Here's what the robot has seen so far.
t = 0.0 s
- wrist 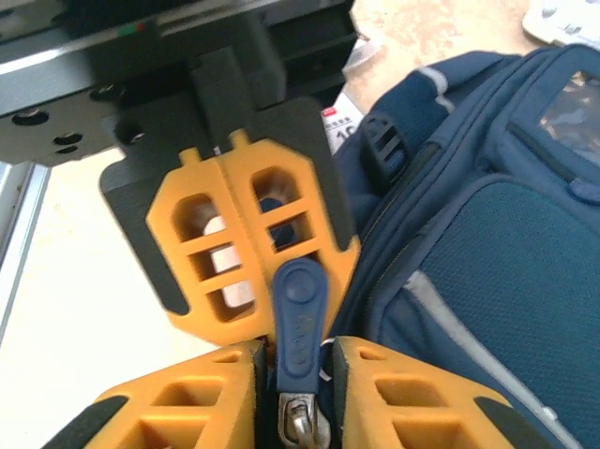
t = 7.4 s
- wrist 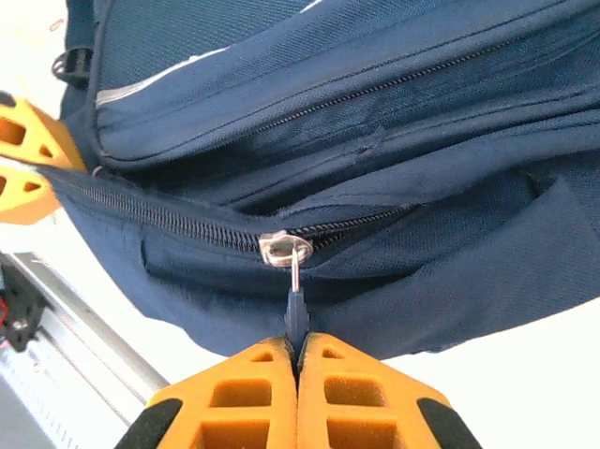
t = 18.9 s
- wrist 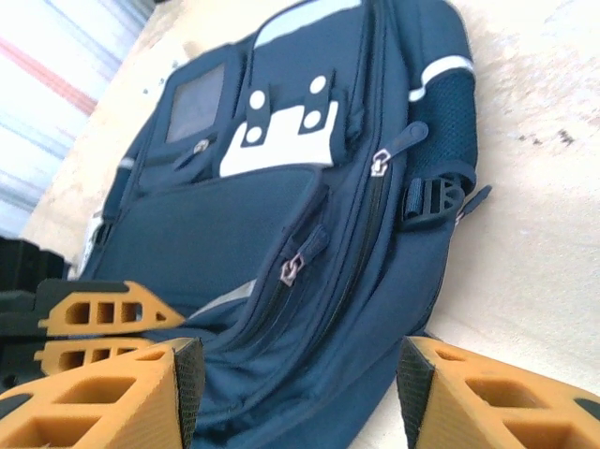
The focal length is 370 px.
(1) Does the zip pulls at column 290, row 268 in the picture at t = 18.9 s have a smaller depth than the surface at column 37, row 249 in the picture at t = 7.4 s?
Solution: yep
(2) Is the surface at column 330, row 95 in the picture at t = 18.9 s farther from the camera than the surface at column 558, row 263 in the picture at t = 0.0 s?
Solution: yep
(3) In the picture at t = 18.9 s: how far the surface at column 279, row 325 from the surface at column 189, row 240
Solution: 11.9 cm
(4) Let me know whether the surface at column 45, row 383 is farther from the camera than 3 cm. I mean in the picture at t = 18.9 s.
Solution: yep
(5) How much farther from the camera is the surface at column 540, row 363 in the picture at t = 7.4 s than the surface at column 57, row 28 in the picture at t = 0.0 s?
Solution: 11.6 cm
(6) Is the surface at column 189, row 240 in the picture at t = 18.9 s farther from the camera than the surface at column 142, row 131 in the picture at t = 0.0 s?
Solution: yep
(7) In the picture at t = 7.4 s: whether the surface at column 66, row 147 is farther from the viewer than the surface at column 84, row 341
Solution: nope
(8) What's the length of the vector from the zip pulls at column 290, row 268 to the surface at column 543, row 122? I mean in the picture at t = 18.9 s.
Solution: 20.5 cm
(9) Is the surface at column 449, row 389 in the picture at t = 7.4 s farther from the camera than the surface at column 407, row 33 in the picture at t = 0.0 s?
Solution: nope
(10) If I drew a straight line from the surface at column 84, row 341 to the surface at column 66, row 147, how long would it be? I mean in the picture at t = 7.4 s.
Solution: 26.8 cm
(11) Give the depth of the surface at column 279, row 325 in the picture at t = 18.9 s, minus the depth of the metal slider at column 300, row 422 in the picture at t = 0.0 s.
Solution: 11.1 cm
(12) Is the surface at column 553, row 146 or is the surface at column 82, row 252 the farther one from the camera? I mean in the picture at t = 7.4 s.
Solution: the surface at column 82, row 252
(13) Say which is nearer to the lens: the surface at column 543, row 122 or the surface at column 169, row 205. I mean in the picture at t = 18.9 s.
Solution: the surface at column 543, row 122
